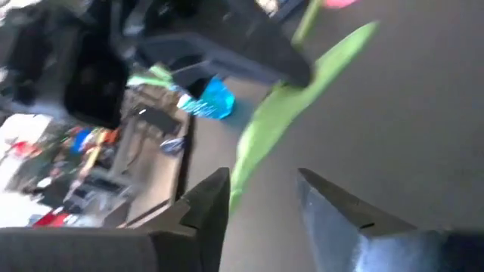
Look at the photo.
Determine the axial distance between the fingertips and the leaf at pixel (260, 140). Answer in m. approx. 0.007 meters
